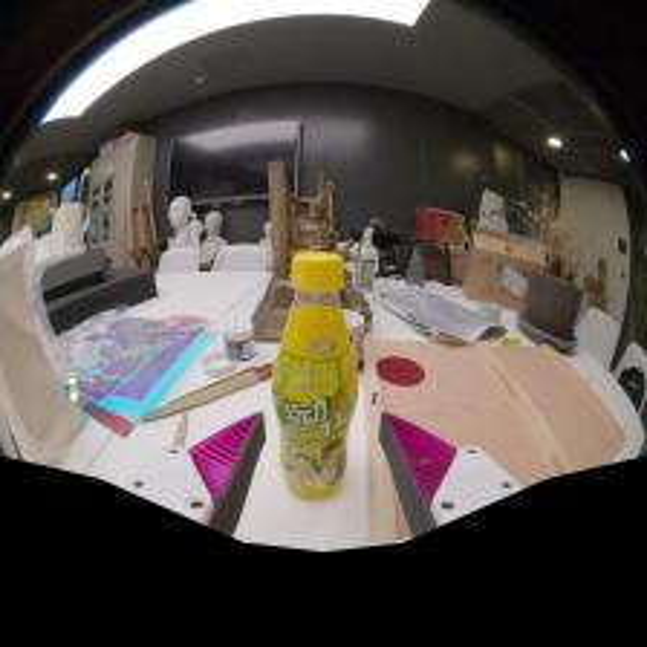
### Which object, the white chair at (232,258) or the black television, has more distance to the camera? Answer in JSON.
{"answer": "black television"}

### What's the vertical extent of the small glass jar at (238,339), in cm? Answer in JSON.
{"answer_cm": 6.0}

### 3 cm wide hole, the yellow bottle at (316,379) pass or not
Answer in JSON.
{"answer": false}

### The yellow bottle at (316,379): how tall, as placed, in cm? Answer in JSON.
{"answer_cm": 22.2}

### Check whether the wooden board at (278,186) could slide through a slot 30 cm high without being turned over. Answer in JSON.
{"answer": false}

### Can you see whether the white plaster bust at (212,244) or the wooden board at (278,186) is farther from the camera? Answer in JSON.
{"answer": "white plaster bust"}

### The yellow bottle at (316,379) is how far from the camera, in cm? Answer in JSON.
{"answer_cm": 15.0}

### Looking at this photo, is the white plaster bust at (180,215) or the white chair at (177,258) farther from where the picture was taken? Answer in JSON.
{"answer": "white plaster bust"}

